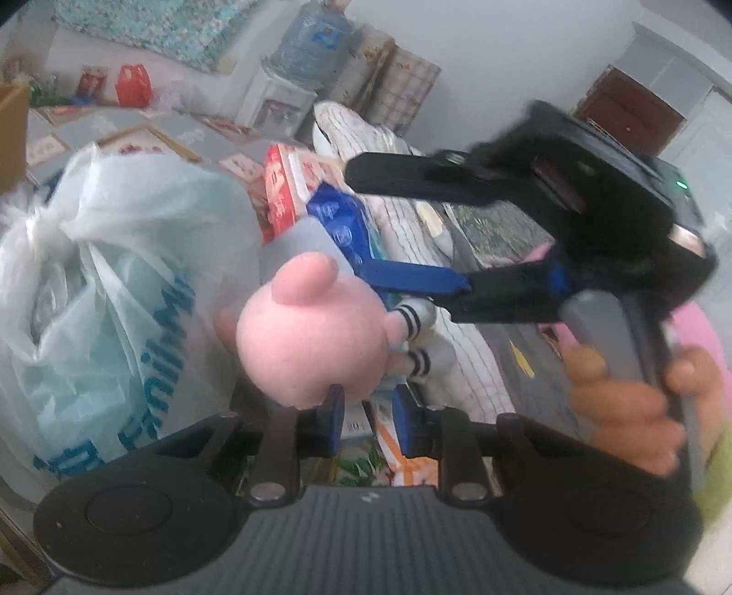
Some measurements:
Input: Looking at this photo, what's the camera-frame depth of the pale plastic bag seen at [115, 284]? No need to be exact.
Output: Looks like 113 millimetres.
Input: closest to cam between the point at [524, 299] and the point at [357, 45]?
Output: The point at [524, 299] is nearer.
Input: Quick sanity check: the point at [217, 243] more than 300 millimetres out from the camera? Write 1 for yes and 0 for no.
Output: 0
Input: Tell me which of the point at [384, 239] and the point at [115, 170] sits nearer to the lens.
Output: The point at [115, 170], by the look of it.
